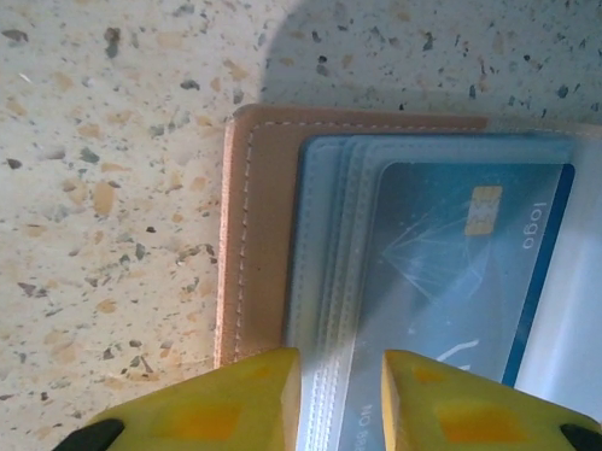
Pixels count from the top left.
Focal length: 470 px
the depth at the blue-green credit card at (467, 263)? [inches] about 3.9 inches
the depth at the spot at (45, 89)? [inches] about 2.7 inches
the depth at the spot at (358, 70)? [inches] about 3.5 inches
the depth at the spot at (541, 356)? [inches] about 5.0 inches
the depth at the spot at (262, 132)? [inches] about 3.1 inches
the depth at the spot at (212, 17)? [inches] about 2.9 inches
